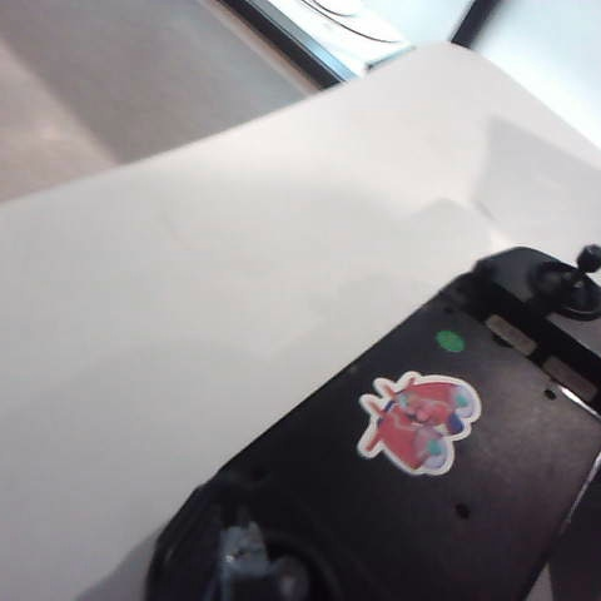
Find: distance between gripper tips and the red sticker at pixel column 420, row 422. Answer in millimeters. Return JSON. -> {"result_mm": 104}
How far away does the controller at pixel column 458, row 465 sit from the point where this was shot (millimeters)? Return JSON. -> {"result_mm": 179}
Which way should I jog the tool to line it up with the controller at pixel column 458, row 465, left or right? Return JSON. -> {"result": "right"}
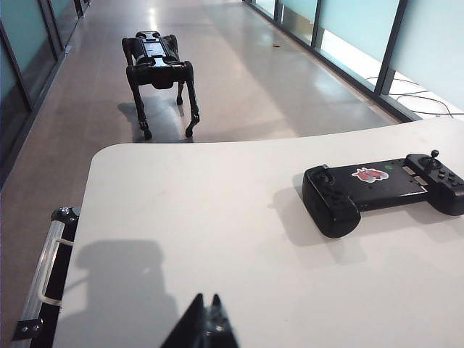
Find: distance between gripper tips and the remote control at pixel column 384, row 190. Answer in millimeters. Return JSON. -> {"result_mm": 410}
